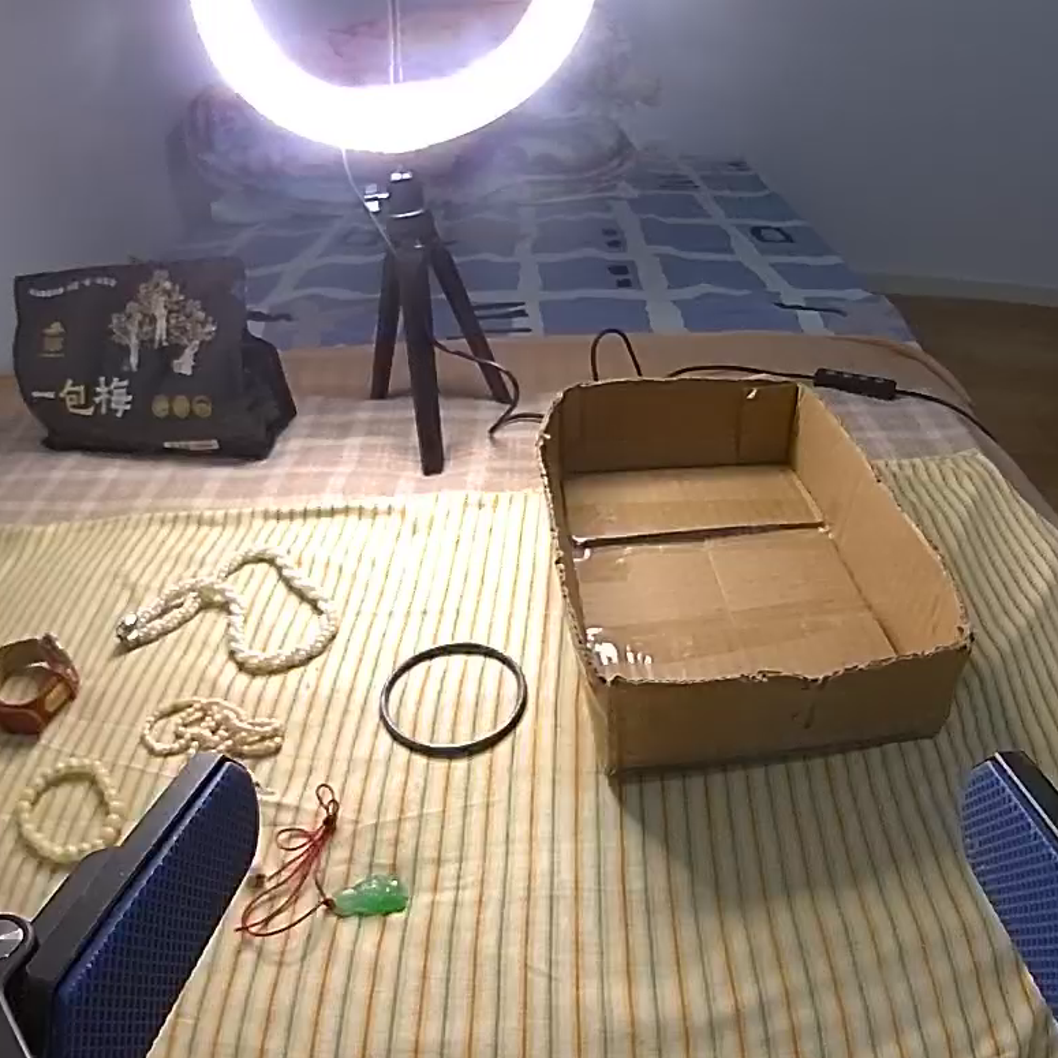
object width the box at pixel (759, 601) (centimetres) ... 19.0
